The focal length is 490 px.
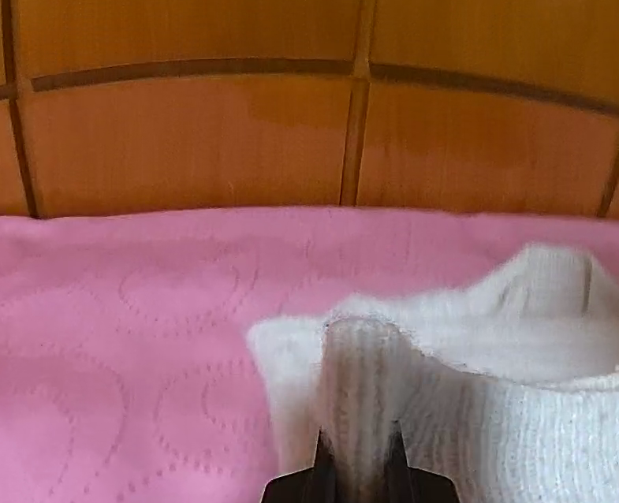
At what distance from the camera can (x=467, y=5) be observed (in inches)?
18.34

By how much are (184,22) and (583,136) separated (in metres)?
0.507

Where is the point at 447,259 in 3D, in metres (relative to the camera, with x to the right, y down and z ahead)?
(0.138, 0.007, 0.475)

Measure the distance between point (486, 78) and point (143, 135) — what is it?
1.278ft

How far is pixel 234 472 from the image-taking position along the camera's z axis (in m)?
0.234

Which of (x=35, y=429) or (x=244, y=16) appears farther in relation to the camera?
(x=244, y=16)

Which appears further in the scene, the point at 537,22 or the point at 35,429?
the point at 537,22

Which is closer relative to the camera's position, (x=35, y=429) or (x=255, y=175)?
(x=35, y=429)

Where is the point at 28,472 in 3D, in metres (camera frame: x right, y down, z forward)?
(-0.168, 0.120, 0.227)

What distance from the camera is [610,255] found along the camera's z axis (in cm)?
52.9

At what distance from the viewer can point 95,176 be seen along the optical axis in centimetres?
52.3

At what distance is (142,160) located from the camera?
523 mm

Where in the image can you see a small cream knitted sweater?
(597, 470)

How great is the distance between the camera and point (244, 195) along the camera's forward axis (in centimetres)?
56.1

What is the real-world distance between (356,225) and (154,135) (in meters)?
0.244

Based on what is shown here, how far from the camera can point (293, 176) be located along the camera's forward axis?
1.826 feet

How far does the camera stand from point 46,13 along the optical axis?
41.2 cm

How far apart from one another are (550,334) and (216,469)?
0.245m
